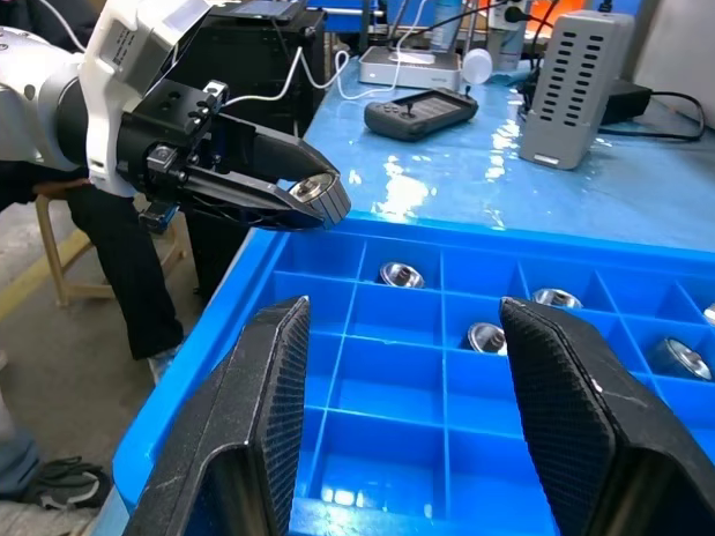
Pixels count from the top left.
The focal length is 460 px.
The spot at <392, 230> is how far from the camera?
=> 12.2in
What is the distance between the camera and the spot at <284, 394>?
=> 2.9in
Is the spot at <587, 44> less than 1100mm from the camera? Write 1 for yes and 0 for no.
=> 1
